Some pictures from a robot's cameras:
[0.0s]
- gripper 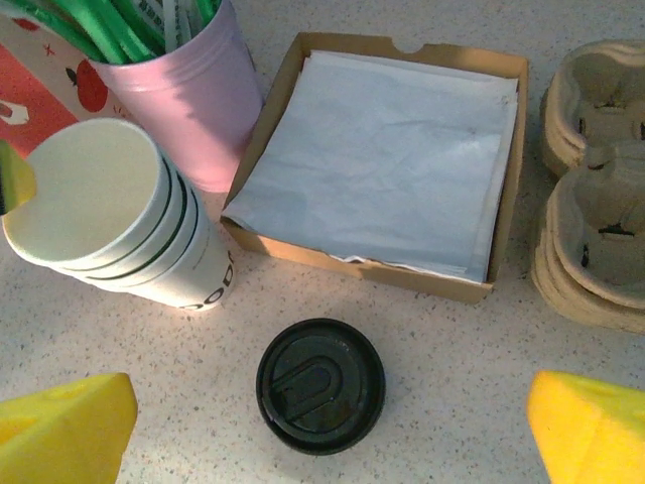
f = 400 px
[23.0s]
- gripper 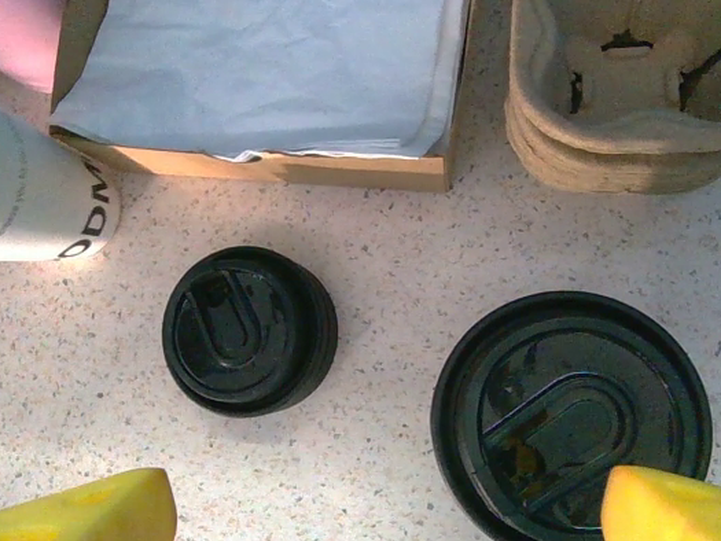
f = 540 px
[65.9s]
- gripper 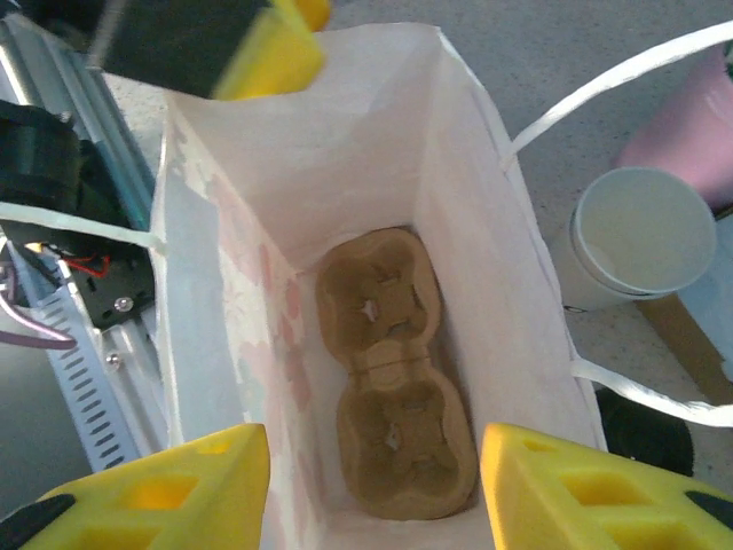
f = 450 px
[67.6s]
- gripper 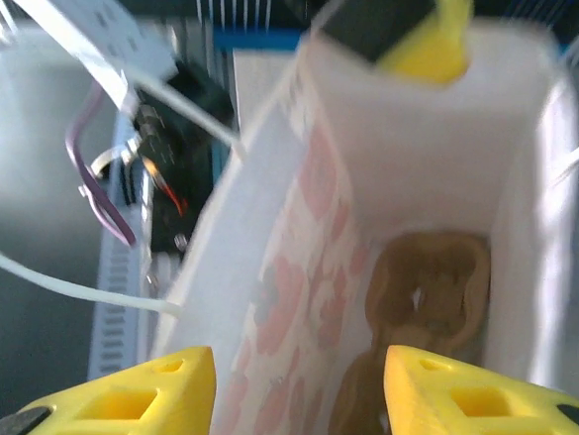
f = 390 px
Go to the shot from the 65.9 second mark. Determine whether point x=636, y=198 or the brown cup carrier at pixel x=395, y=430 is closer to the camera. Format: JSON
{"value": "point x=636, y=198"}
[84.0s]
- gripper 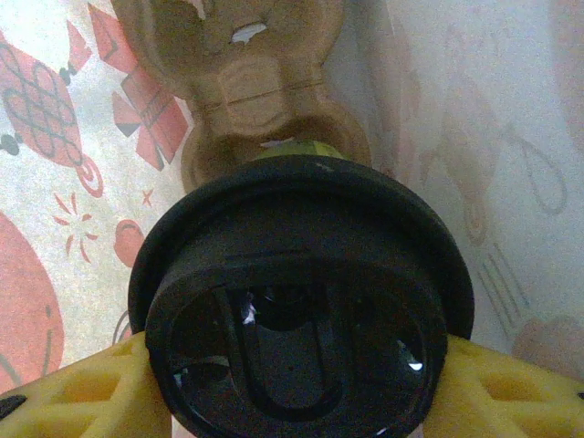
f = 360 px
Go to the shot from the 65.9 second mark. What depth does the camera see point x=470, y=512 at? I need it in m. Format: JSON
{"value_m": 0.311}
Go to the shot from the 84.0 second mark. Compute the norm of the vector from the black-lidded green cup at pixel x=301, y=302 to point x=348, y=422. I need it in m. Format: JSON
{"value_m": 0.034}
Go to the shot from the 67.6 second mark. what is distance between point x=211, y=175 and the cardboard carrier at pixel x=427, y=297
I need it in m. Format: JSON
{"value_m": 0.275}
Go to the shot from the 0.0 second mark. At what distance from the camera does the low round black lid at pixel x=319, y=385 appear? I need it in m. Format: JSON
{"value_m": 0.261}
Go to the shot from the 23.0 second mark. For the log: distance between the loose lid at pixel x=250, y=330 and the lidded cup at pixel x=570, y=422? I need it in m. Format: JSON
{"value_m": 0.159}
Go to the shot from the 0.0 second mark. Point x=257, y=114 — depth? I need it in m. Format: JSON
{"value_m": 0.342}
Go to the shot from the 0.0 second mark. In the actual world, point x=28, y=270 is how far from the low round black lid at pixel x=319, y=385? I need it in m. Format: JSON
{"value_m": 0.318}
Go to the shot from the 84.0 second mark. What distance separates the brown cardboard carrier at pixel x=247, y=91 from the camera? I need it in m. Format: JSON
{"value_m": 0.189}
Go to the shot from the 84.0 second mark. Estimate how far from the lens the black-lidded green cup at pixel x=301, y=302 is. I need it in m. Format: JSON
{"value_m": 0.075}
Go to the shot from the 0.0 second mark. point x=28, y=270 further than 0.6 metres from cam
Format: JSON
{"value": false}
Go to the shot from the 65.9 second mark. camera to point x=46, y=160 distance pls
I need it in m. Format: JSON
{"value_m": 0.321}
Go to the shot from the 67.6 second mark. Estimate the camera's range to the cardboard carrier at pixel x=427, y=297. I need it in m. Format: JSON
{"value_m": 0.357}
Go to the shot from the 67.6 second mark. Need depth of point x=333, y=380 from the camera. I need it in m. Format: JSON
{"value_m": 0.350}
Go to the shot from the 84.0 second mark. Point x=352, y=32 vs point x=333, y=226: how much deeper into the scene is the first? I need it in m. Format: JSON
{"value_m": 0.131}
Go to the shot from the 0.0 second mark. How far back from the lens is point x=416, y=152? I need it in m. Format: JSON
{"value_m": 0.339}
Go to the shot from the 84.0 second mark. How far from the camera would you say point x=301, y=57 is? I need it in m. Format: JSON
{"value_m": 0.187}
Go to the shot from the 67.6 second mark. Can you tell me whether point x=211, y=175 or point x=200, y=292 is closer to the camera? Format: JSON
{"value": "point x=200, y=292"}
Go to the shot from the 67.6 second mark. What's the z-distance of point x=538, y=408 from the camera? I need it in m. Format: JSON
{"value_m": 0.061}
